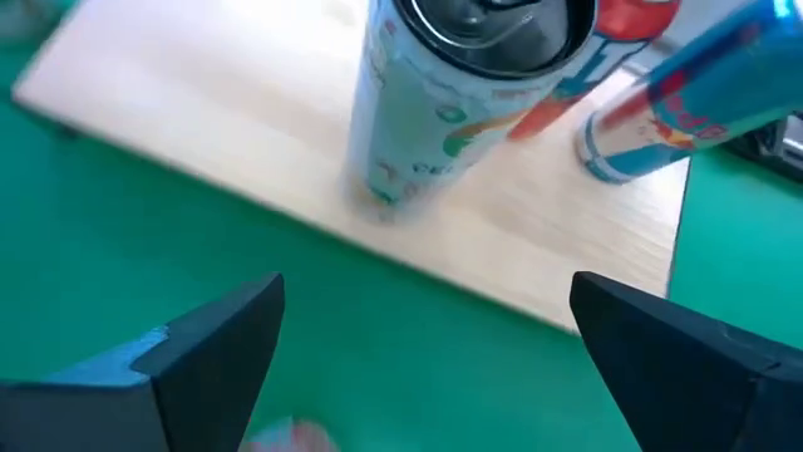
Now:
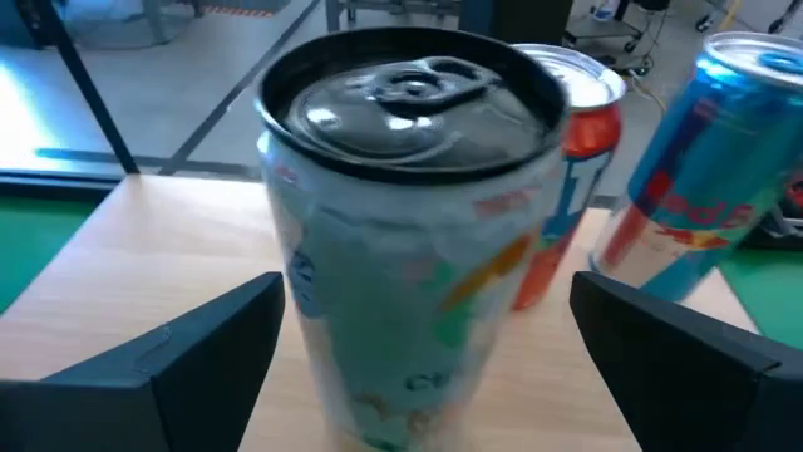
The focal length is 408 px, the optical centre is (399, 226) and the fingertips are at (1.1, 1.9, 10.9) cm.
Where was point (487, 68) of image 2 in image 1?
out of view
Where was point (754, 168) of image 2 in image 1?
[747, 101]
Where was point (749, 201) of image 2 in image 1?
[726, 124]
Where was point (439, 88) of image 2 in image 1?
out of view
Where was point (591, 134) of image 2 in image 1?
[639, 23]
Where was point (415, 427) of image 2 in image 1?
[408, 191]
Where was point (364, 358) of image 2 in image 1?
[388, 142]
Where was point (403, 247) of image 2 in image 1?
[442, 97]
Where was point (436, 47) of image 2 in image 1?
out of view
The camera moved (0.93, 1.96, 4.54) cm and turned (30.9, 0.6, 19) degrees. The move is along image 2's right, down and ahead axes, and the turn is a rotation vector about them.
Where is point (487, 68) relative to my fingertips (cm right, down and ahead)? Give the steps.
Match in image 1: out of view, so can't triangulate
Depth by eye ≈ 12.3 cm
Right of the camera = (x - centre x) * depth / focal length = (487 - 399) * 12.3 / 408 = 2.7 cm
Down from the camera = (y - centre y) * depth / focal length = (68 - 226) * 12.3 / 408 = -4.8 cm
Offset = (right, down, depth) - fingertips = (2.7, -4.8, 12.3) - (1.1, 1.9, 10.9) = (1.6, -6.7, 1.4) cm
Would the fingertips close on that exact spot? no
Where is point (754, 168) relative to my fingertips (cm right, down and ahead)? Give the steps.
Match in image 1: (747, 101)
Lens distortion: small
With the camera's turn undone = (747, 101) rotated by (-30.9, -0.6, -19) degrees = (693, 225)
Shift in x = 693 - 754 = -61 px
Pixels from centre = 693 - 399 = 294 px
Depth = (focal length * move right - pixels from centre * move ahead) / shift = (408 * 0.93 - 294 * 4.54) / (-61) = (379.44 - 1334.76) / (-61) = -955.32 / (-61) = 15.7 cm
Right of the camera ≈ 13.9 cm
Down from the camera ≈ -2.2 cm
Offset = (right, down, depth) - fingertips = (13.9, -2.2, 15.7) - (1.1, 1.9, 10.9) = (12.8, -4.1, 4.8) cm
Would the fingertips close on that exact spot? no
